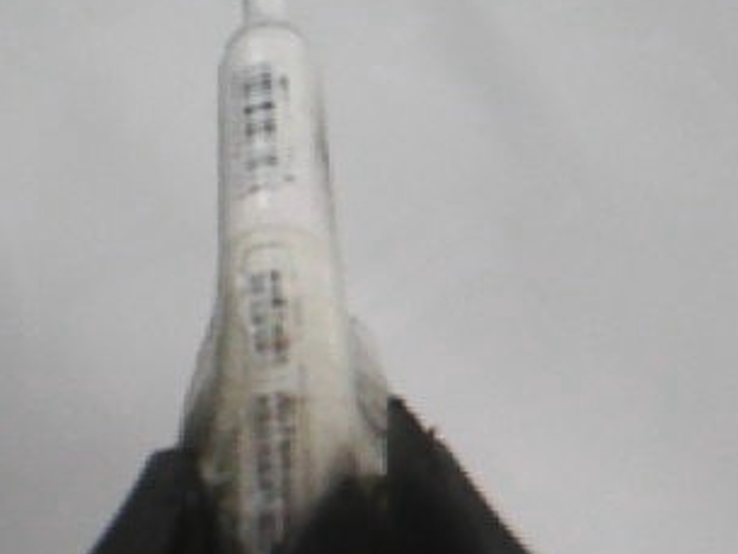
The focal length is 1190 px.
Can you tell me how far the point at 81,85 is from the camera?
0.351 metres

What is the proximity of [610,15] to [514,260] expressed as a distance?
6.4 cm

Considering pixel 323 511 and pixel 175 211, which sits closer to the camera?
pixel 323 511

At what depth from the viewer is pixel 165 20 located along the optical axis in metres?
0.336

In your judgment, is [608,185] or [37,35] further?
[37,35]

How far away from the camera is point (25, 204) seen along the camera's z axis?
367 mm

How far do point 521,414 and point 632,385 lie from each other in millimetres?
29

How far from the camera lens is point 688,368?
28.8 cm

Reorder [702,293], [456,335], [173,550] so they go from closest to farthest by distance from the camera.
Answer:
[173,550], [702,293], [456,335]

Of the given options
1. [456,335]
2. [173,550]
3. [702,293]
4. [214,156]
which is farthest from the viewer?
[214,156]

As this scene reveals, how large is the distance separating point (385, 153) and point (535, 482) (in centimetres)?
9.2

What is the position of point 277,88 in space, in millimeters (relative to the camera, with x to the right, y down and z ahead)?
(-14, -30, 186)

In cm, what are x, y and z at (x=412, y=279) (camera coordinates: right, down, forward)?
(1.1, 0.1, 31.4)

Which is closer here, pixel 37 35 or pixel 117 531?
pixel 117 531

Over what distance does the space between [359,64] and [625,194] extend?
0.252 feet

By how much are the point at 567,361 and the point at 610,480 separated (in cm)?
3.0

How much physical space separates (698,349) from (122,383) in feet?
0.556

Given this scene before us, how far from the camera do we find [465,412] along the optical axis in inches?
12.33

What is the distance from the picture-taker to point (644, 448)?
0.967 feet

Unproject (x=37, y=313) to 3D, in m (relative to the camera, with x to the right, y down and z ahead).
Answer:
(-0.105, 0.012, 0.372)

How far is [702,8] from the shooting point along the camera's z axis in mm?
280

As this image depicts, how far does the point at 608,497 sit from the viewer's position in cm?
30.0

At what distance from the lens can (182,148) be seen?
34.0 cm
